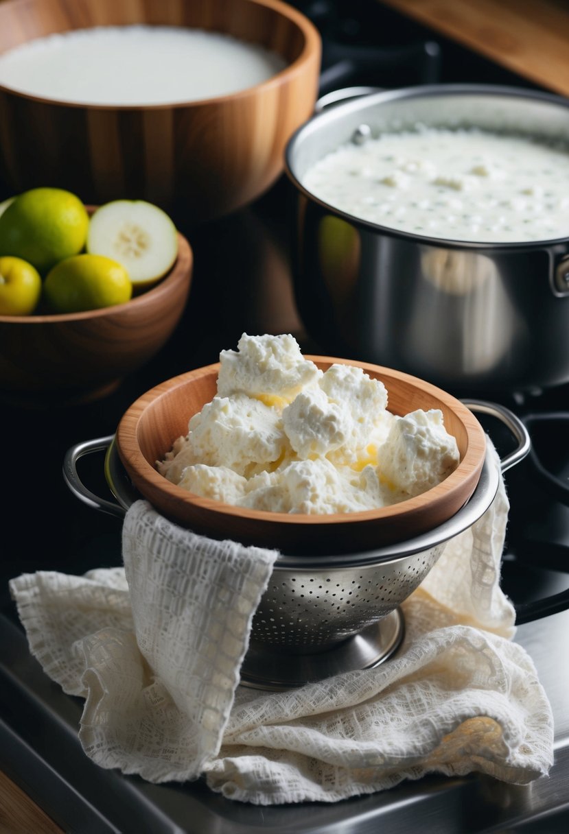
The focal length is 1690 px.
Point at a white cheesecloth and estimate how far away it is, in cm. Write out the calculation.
Pixel: (306, 732)
Edge pixels: (31, 644), (548, 702)
Size in the image = sqrt((548 - 31)**2 + (702 - 644)**2) = 520 px
Physical size ~ 25.7 cm
Distance from the camera = focal length * physical size / size in the image = 1690 * 25.7 / 520 = 83.5 cm
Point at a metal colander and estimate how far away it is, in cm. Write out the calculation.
Pixel: (324, 586)
Edge pixels: (70, 486), (410, 593)
Size in the image = sqrt((410 - 70)**2 + (593 - 486)**2) = 356 px
Physical size ~ 17.6 cm
Distance from the camera = focal length * physical size / size in the image = 1690 * 17.6 / 356 = 83.6 cm
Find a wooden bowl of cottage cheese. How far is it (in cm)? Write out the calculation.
Pixel: (301, 450)
Edge pixels: (116, 439), (481, 462)
Size in the image = sqrt((481 - 116)**2 + (462 - 439)**2) = 366 px
Physical size ~ 17.8 cm
Distance from the camera = focal length * physical size / size in the image = 1690 * 17.8 / 366 = 82.2 cm
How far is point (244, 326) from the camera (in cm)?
119.6
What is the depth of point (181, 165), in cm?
119.2
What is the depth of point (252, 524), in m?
0.779
